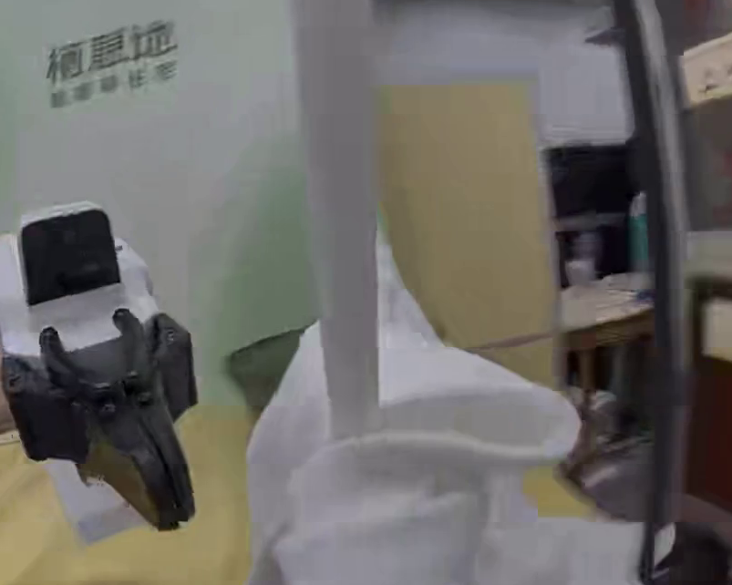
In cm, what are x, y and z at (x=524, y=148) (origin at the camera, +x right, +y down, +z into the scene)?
(39.9, -37.2, 124.9)

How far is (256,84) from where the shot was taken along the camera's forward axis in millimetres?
1085

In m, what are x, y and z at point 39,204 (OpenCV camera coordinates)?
(-0.734, -0.216, 1.018)

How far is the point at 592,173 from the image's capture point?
2965 millimetres

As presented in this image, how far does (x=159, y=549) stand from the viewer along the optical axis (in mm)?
535

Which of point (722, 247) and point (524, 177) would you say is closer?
point (722, 247)

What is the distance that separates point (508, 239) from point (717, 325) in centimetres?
54.8

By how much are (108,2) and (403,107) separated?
0.752 metres

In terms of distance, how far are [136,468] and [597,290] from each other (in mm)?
1922

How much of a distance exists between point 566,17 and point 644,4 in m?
5.379

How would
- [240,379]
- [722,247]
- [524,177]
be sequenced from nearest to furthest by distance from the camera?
[240,379] < [722,247] < [524,177]

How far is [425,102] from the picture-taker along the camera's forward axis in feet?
3.894

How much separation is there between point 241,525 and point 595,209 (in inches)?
117.80

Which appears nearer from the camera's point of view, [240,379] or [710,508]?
[240,379]

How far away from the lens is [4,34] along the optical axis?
973mm

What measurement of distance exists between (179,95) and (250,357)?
618 mm

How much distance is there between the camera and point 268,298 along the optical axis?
1.114m

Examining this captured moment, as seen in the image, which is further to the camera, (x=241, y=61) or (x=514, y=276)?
(x=514, y=276)

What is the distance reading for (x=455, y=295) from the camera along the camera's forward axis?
1.234 metres

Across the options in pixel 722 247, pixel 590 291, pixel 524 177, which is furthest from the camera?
pixel 590 291

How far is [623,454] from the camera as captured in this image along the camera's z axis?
2044 millimetres

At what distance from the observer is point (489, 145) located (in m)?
1.229

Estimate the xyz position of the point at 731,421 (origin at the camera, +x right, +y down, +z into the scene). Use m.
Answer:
(0.840, 0.273, 0.969)
